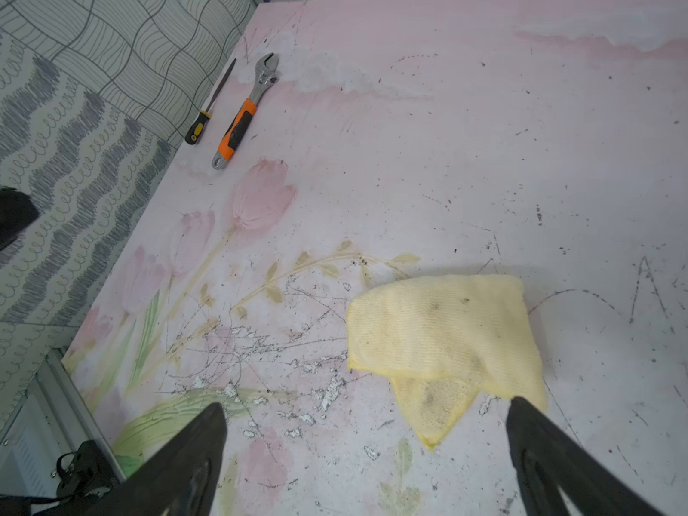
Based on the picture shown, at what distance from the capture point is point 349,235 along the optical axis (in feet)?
1.084

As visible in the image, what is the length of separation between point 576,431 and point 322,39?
0.549m

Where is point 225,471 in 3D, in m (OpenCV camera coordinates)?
(-0.124, 0.210, 0.316)

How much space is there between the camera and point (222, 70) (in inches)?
23.40

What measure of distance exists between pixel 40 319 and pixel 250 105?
18.85 inches

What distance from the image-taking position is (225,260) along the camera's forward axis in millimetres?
409

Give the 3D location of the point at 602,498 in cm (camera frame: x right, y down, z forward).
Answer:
(5.1, 4.4, 5.4)

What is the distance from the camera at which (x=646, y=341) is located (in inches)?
7.65

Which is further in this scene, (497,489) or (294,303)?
(294,303)

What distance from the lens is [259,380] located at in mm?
329

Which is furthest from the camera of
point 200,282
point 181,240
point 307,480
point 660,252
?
point 181,240

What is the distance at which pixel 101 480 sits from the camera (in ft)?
1.241

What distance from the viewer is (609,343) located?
20.3 cm

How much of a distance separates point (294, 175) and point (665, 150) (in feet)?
1.236

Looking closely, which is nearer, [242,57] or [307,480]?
[307,480]

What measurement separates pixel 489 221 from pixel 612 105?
146mm

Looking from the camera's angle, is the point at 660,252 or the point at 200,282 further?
the point at 200,282

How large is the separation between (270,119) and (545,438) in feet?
1.588

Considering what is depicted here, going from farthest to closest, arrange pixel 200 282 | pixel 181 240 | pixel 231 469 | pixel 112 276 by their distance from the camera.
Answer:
pixel 112 276
pixel 181 240
pixel 200 282
pixel 231 469

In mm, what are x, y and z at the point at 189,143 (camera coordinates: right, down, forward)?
(-266, -185, 518)

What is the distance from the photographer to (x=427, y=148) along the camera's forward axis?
1.044ft

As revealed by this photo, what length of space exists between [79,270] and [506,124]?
0.686 metres

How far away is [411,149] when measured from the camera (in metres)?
0.327
